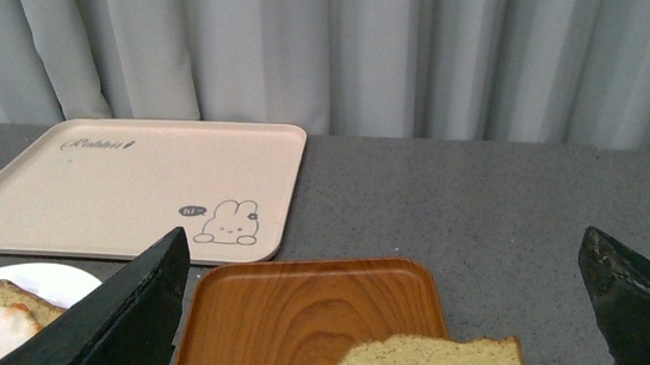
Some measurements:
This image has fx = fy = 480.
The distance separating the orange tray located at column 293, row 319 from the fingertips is 352 mm.
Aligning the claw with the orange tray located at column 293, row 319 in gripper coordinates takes 46 mm left and 283 mm down.
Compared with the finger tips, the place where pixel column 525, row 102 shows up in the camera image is higher.
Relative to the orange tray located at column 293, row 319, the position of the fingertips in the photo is higher.
